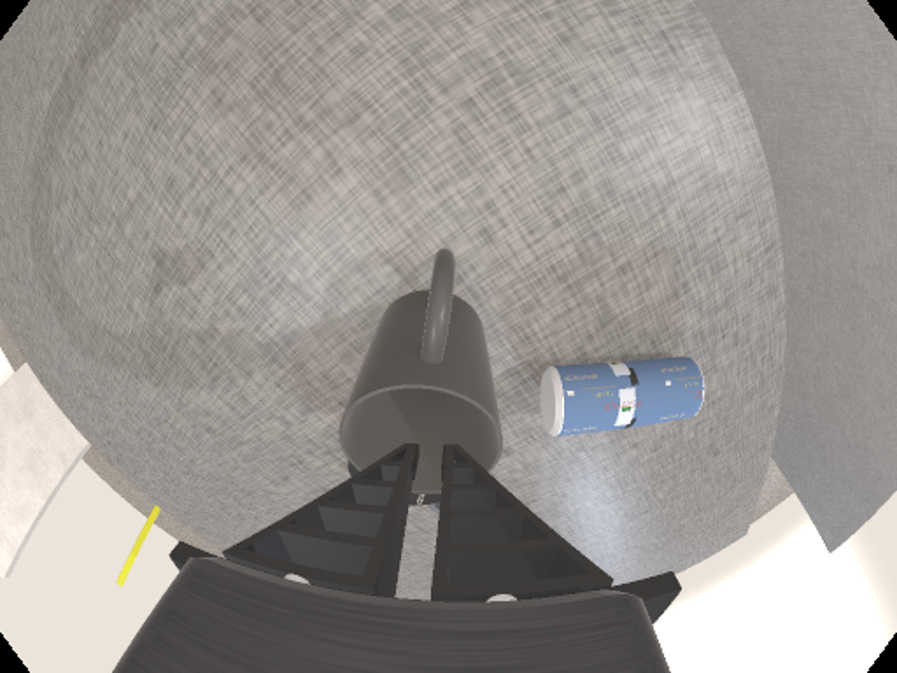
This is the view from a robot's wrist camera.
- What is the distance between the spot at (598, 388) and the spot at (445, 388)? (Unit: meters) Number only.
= 0.132
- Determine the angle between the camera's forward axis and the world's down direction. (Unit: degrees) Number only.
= 30
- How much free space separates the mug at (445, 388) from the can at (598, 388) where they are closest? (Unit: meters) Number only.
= 0.047
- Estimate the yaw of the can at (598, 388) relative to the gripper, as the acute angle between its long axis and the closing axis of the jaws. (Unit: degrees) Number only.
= 2
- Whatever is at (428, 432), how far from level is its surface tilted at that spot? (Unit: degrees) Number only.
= 90
